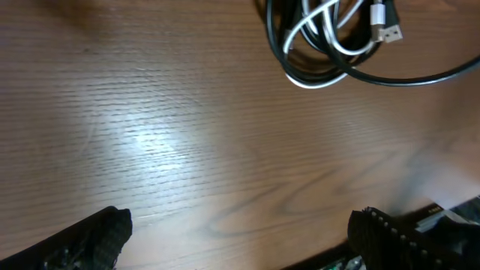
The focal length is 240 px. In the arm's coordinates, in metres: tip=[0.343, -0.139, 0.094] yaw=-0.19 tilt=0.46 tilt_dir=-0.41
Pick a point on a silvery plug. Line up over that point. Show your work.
Silvery plug: at (377, 16)
Where the gripper would land: (177, 113)
Gap right in the image ≈ 0.148 m
Gap up in the image ≈ 0.061 m
Image right, in the arm's axes = (cos(yaw), sin(yaw)) = (cos(-0.19), sin(-0.19)) = (0.982, -0.189)
Image up, in the arm's axes = (-sin(yaw), cos(yaw)) = (0.189, 0.982)
Move = gap right · image right + gap up · image up = 0.148 · (0.982, -0.189) + 0.061 · (0.189, 0.982) = (0.157, 0.032) m
Target = tip + move = (0.343, -0.139) + (0.157, 0.032) = (0.500, -0.107) m
Distance to move = √(0.157² + 0.032²) = 0.160 m
Lined up before the move (within 0.02 m)? 0.160 ≥ 0.02, so no
